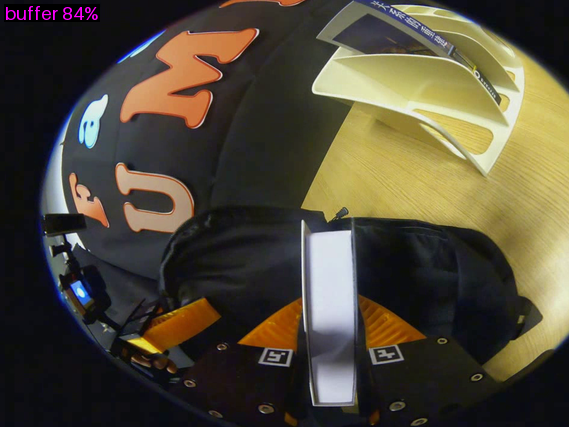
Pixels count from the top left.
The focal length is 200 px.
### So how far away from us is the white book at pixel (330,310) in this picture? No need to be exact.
about 11 cm

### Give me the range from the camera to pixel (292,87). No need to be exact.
about 40 cm

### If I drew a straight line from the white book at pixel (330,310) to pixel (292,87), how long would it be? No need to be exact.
about 53 cm

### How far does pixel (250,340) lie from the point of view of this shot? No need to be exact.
about 8 cm

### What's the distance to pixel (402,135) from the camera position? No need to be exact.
about 27 cm

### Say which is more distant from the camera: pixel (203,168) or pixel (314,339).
pixel (203,168)

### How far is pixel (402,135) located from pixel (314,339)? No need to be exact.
about 36 cm

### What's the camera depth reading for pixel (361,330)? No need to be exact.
about 8 cm

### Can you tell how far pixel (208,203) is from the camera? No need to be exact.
about 60 cm

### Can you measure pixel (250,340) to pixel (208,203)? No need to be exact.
about 58 cm

